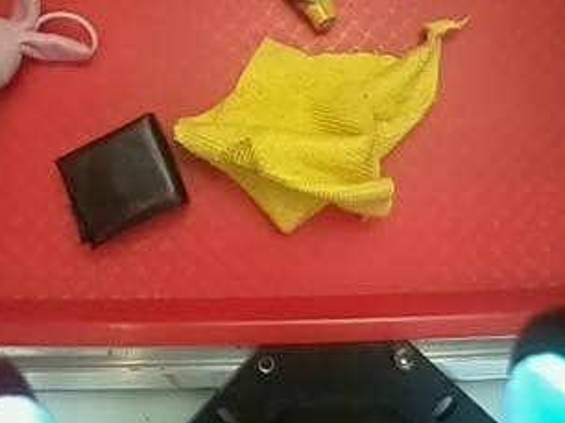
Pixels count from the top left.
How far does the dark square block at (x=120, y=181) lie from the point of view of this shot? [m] 0.255 metres
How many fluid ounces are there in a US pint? There are 16 US fluid ounces in a US pint.
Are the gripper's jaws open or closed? They are open.
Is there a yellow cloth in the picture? Yes, there is.
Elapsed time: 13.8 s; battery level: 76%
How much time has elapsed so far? 13.8 seconds have elapsed.
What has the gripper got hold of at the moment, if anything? The gripper isn't holding or touching anything.
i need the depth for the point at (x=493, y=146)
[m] 0.278 metres
